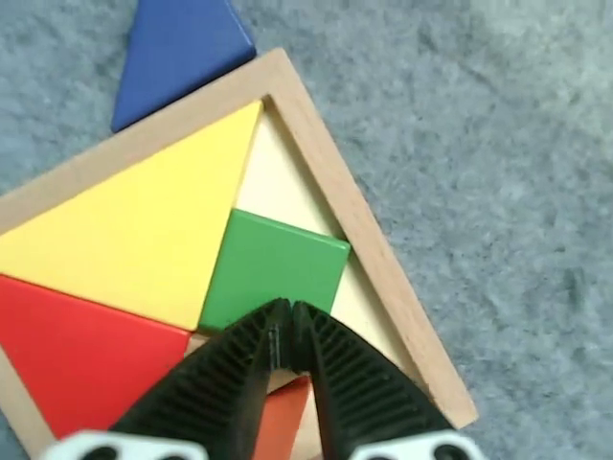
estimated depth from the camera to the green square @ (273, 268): 5 in.
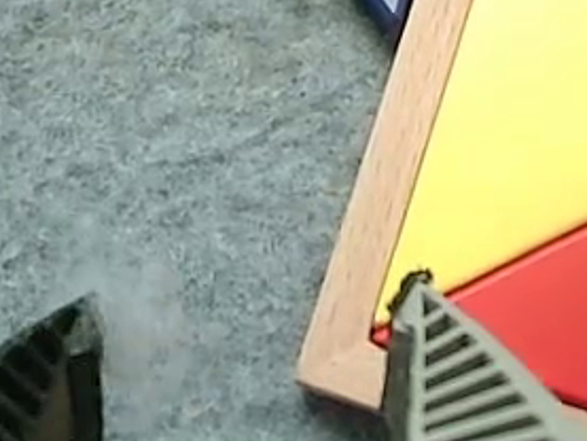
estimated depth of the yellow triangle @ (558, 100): 7 in.
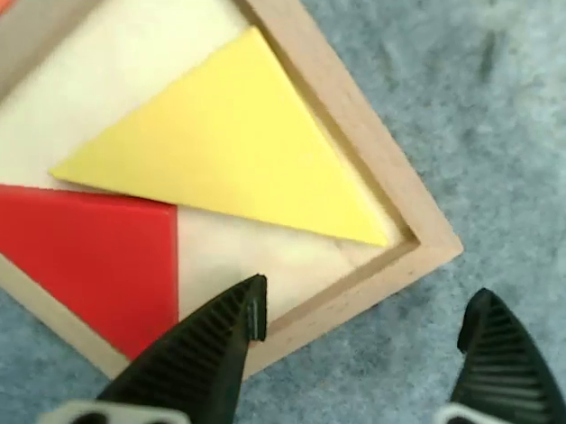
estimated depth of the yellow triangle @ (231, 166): 5 in.
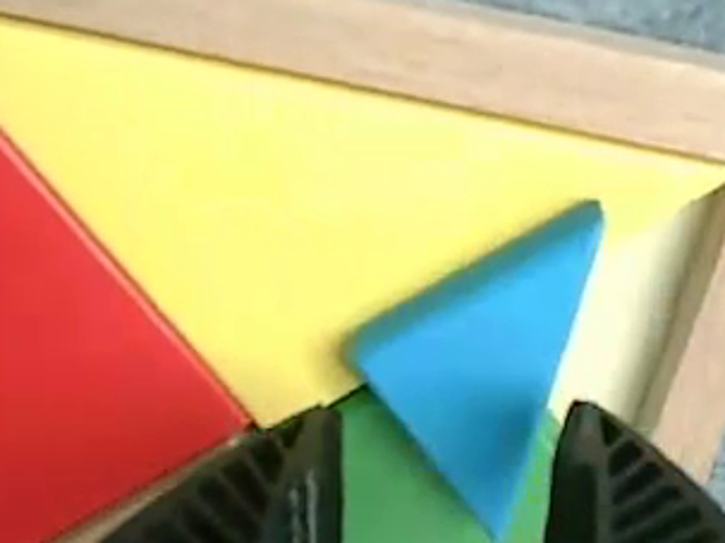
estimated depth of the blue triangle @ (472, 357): 5 in.
